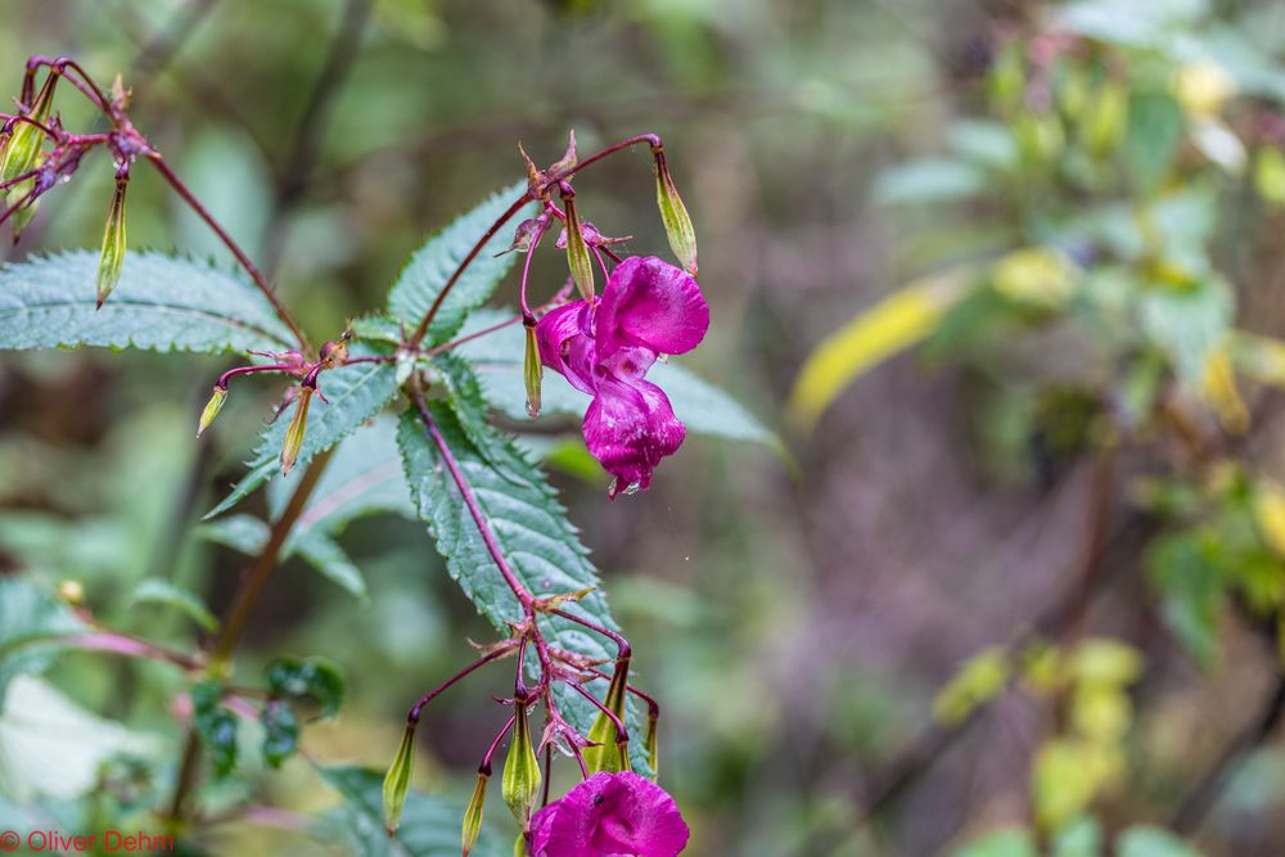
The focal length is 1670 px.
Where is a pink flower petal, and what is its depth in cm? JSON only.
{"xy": [631, 431], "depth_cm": 26.0}
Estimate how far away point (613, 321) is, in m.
0.26
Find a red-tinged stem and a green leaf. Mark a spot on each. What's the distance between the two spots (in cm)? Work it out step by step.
Red-tinged stem: pixel (514, 211), depth ≈ 26.2 cm
Green leaf: pixel (517, 540), depth ≈ 27.5 cm
Offset in the image plane ≈ 5.3 cm
Depth offset = 27.5 - 26.2 = 1.3 cm
Total distance = √(offset in the image plane² + depth offset²) = √(5.3² + 1.3²) = 5.5 cm
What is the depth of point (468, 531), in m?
0.27
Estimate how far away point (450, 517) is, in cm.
27.2
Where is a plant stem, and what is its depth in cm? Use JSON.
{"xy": [240, 618], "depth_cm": 32.0}
